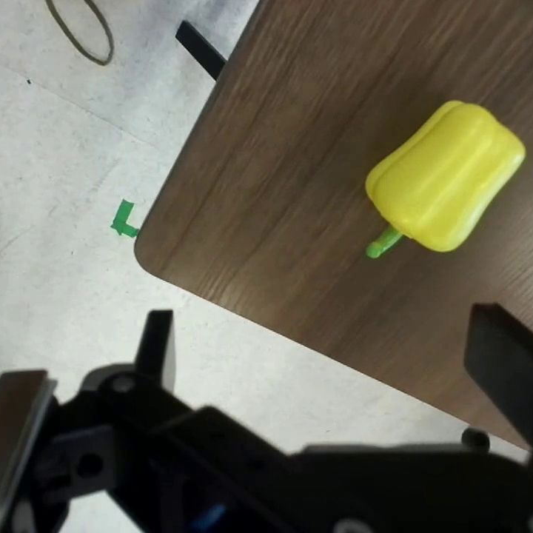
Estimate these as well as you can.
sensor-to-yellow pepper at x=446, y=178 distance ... 9 inches
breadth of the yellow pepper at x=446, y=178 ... 2 inches
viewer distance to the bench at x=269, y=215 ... 11 inches
